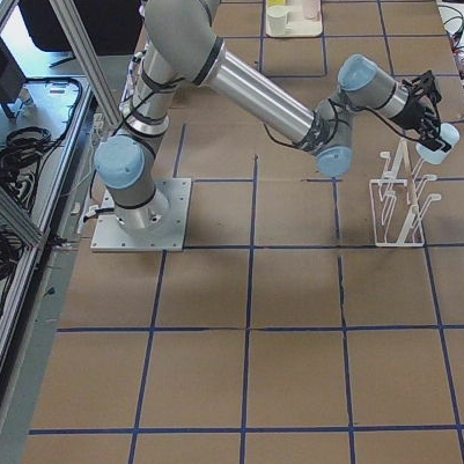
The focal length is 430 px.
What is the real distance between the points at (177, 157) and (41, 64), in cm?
220.4
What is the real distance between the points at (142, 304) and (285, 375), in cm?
40.9
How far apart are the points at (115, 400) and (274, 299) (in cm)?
44.2
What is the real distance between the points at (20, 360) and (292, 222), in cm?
145.0
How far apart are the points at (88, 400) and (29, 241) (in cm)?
129.8
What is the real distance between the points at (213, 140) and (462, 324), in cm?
92.9
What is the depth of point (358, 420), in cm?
95.1
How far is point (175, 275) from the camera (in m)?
1.14
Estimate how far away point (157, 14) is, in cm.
73.7
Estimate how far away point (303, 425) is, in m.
0.95
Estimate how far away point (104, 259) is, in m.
1.16
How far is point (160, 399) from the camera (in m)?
0.98
